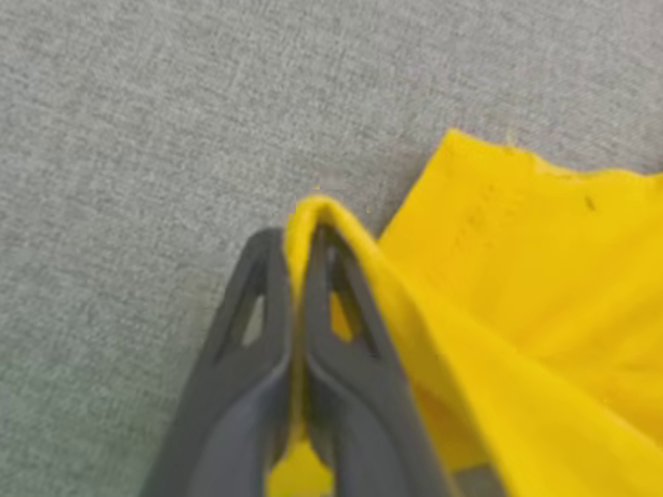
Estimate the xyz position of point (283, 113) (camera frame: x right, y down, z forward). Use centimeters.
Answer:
(-1.0, -2.7, 14.3)

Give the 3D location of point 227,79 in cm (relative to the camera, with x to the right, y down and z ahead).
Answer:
(-2.1, -3.4, 14.1)

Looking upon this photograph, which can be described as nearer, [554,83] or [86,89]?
[86,89]

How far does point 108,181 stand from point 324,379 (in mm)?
69

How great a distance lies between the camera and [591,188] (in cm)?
15.3

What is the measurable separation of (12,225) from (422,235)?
75mm

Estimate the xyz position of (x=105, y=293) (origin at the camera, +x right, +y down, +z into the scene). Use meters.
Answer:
(-0.039, 0.008, 0.122)

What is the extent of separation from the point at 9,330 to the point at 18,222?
19 mm

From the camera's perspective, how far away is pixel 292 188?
0.14 m

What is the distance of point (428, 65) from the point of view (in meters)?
0.16

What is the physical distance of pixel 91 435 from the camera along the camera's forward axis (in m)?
0.12

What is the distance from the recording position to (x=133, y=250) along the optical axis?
12.6cm

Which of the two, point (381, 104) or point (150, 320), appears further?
point (381, 104)

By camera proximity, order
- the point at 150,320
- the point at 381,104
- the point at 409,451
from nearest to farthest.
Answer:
the point at 409,451 → the point at 150,320 → the point at 381,104

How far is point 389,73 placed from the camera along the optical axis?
0.505 feet

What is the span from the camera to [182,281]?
0.13 metres

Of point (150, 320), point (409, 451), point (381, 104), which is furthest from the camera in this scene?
point (381, 104)

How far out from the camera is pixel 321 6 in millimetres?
154

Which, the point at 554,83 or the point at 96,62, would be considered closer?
the point at 96,62

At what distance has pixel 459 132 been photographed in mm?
154

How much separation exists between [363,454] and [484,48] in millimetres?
118
